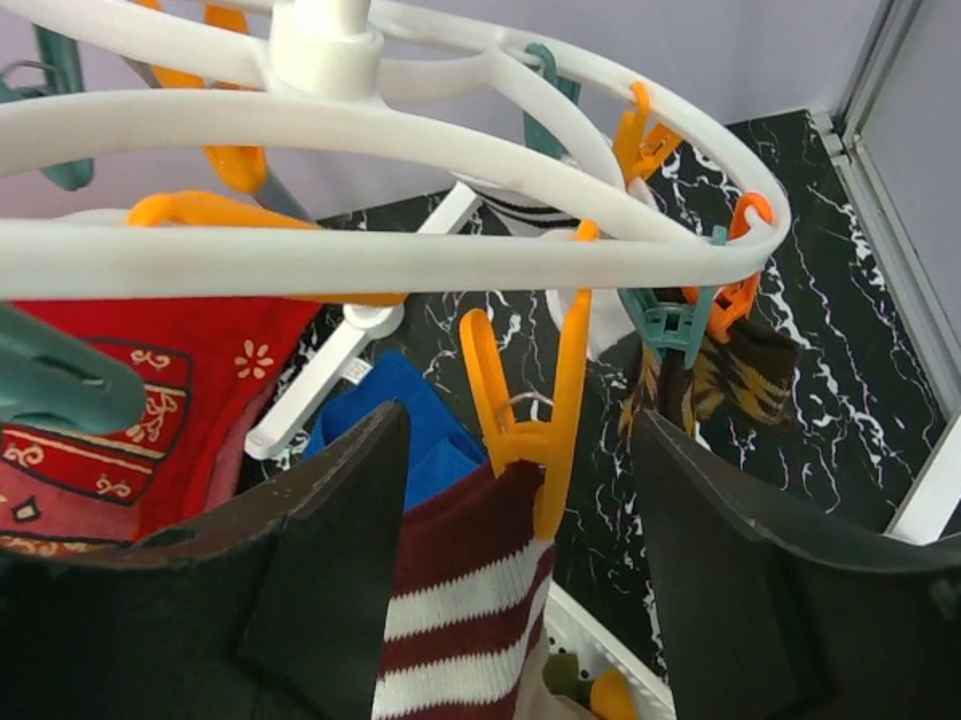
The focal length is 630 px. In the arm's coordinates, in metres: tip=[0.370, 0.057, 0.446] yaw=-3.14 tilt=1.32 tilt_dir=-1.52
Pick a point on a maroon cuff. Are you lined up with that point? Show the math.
Maroon cuff: pixel (468, 592)
Spot straight below the gripper: (523, 438)
Error right in the image ≈ -0.015 m
Error up in the image ≈ -0.036 m
Image right, in the arm's axes = (cos(yaw), sin(yaw)) = (cos(-3.14), sin(-3.14)) = (-1.000, -0.002)
Image up, in the arm's axes = (-sin(yaw), cos(yaw)) = (0.002, -1.000)
Move = error right × image right + error up × image up = -0.015 × (-1.000, -0.002) + (-0.036) × (0.002, -1.000) = (0.015, 0.036) m
Goal = tip + move = (0.370, 0.057) + (0.015, 0.036) = (0.385, 0.093) m
Distance to move = √(0.015² + 0.036²) = 0.039 m
Lined up (within 0.02 m)? 0.039 ≥ 0.02, so no
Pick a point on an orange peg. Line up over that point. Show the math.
Orange peg: pixel (532, 444)
Spot straight below the gripper: (523, 438)
Error right in the image ≈ 0.003 m
Error up in the image ≈ -0.001 m
Image right, in the arm's axes = (cos(yaw), sin(yaw)) = (cos(-3.14), sin(-3.14)) = (-1.000, -0.002)
Image up, in the arm's axes = (-sin(yaw), cos(yaw)) = (0.002, -1.000)
Move = error right × image right + error up × image up = 0.003 × (-1.000, -0.002) + (-0.001) × (0.002, -1.000) = (-0.003, 0.001) m
Goal = tip + move = (0.370, 0.057) + (-0.003, 0.001) = (0.367, 0.058) m
Distance to move = √((-0.003)² + 0.001²) = 0.003 m
Lined up before the move (within 0.02 m)? 0.003 < 0.02, so yes
